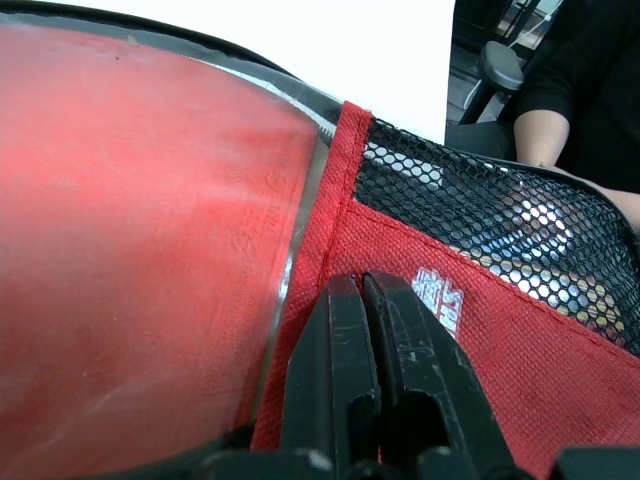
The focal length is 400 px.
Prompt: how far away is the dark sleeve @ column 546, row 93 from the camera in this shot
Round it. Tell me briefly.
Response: The range from the camera to the dark sleeve @ column 546, row 93 is 78 centimetres.

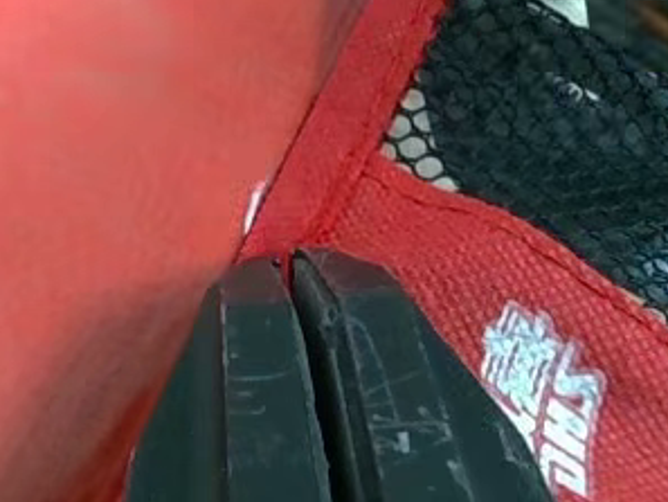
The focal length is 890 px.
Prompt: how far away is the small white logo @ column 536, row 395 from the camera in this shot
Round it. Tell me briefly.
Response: The range from the camera to the small white logo @ column 536, row 395 is 11 centimetres.

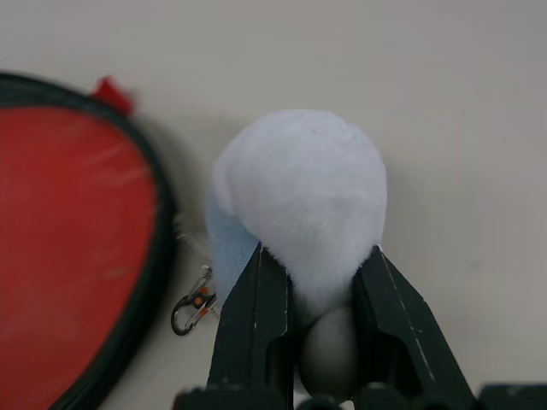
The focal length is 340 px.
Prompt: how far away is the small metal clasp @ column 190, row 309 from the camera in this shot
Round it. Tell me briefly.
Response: The range from the camera to the small metal clasp @ column 190, row 309 is 16 centimetres.

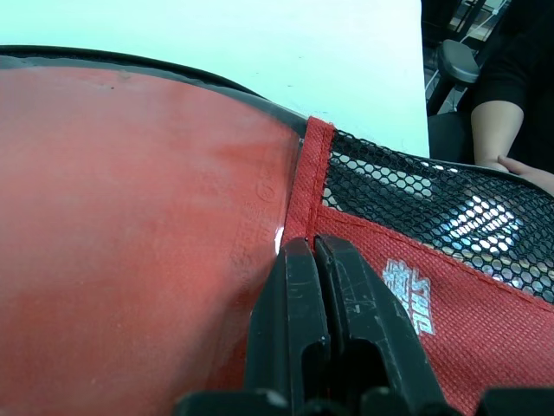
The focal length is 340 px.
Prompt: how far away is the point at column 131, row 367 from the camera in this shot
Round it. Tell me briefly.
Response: The range from the camera to the point at column 131, row 367 is 8 centimetres.

